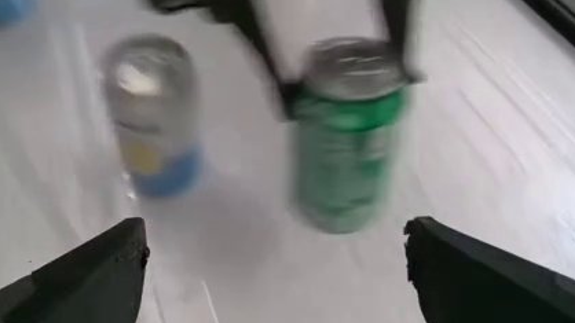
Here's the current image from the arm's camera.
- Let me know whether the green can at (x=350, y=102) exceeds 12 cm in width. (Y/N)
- N
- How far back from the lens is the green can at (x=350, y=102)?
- around 22.6 cm
